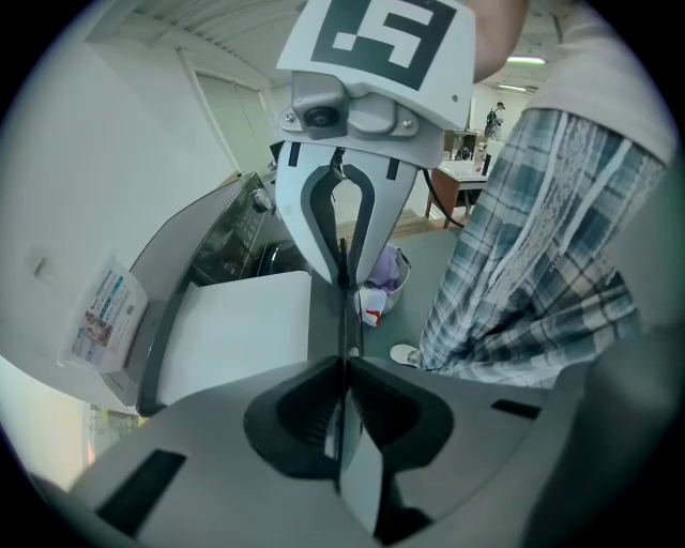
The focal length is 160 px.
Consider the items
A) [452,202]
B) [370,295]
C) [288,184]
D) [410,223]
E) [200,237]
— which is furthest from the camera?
[410,223]

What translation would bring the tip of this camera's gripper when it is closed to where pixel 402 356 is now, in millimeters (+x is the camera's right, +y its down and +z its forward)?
(320, 362, 660)

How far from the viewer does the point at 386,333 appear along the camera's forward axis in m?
0.895

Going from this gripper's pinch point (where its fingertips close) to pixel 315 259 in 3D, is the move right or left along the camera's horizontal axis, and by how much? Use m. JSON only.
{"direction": "left", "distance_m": 0.029}

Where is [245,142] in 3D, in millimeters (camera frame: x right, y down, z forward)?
(-1648, -2358, 2081)

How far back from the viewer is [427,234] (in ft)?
4.297

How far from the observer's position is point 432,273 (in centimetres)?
106.4

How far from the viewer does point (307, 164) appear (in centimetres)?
9.7

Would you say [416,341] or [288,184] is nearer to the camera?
[288,184]

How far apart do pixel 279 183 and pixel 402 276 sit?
0.848 metres

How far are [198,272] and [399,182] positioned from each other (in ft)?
0.935

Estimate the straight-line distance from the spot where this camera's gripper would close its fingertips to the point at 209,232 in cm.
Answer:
28.7

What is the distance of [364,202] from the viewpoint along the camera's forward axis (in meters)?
0.117

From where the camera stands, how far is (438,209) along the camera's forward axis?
1.407m

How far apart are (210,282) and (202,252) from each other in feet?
0.163

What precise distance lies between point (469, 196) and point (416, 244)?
80.6 cm

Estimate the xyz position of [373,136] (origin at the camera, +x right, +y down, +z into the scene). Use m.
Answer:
(0.020, -0.087, 0.080)

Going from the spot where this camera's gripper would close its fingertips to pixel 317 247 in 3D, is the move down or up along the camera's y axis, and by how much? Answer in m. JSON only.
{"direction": "up", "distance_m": 0.078}

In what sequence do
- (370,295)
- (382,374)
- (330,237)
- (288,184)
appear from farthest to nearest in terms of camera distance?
(370,295), (330,237), (288,184), (382,374)

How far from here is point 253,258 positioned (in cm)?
32.9

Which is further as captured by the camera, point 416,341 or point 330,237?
point 416,341

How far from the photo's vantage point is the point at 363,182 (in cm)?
10.5

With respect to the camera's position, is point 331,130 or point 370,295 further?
point 370,295

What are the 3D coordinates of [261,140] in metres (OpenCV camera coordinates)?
(-1.730, -3.026, 2.709)

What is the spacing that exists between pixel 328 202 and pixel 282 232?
0.426 meters

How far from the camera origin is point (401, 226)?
161.5cm

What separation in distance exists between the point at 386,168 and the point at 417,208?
222.3 centimetres
